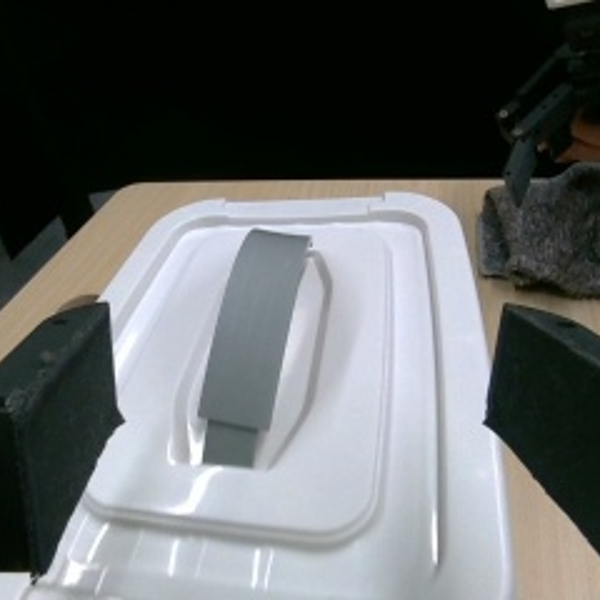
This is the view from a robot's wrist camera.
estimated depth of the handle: 0.18 m
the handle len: 0.09 m
